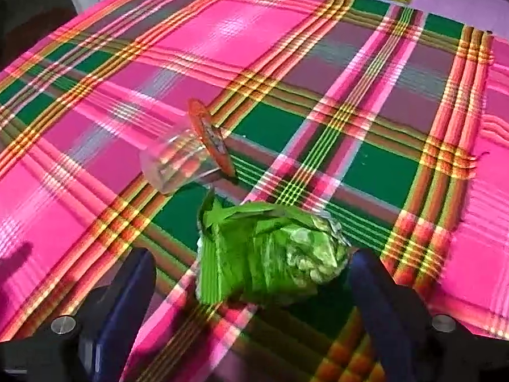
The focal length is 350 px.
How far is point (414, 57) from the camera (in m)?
0.251
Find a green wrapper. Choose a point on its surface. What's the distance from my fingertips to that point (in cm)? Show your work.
Where the fingertips would meet: at (252, 262), depth: about 12.9 cm
Green wrapper: at (259, 252), depth: about 14.0 cm
Forward = object depth - fingertip depth = 14.0 - 12.9 = 1.1 cm
Right of the fingertips: about 0.3 cm
Down from the fingertips: about -0.2 cm
Distance = sqrt(forward^2 + right^2 + down^2) = sqrt(1.1^2 + 0.3^2 + (-0.2)^2) = 1.2 cm
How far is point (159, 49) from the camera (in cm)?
30.6
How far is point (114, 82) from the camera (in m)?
0.281
